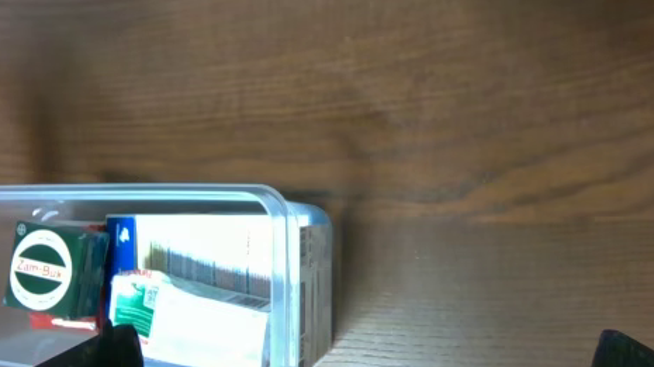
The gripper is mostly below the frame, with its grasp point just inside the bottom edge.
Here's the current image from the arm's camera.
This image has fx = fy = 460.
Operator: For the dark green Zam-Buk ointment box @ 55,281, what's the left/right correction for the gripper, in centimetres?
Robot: It's 21.9 cm left.
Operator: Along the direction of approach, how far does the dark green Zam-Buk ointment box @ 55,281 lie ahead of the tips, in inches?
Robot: Still 7.5 in.
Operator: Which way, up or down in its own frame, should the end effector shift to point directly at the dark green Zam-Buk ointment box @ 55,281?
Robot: It's down.
